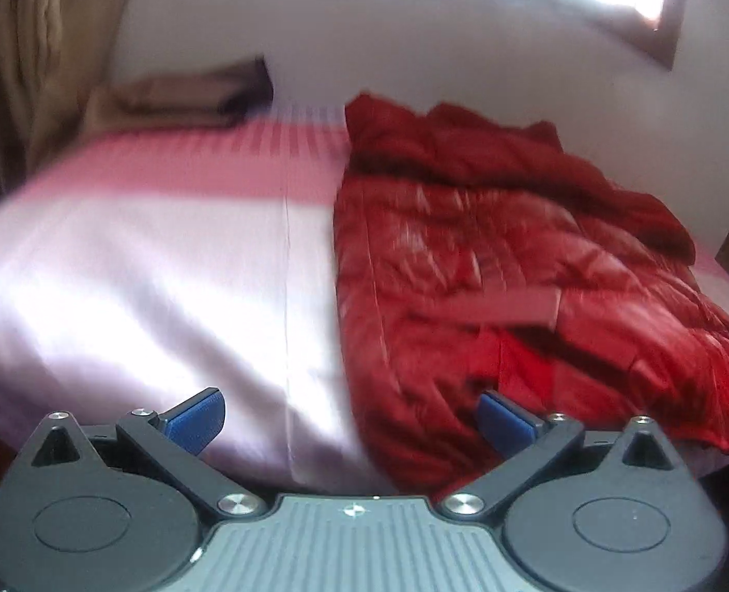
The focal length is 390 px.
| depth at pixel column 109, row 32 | 50.5 cm |
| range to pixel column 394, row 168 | 37.9 cm |
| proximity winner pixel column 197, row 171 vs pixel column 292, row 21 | pixel column 197, row 171 |
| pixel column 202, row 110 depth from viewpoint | 48.9 cm |
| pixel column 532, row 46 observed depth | 56.8 cm |
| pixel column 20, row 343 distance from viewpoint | 16.8 cm |
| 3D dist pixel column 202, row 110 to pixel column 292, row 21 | 24.7 cm |
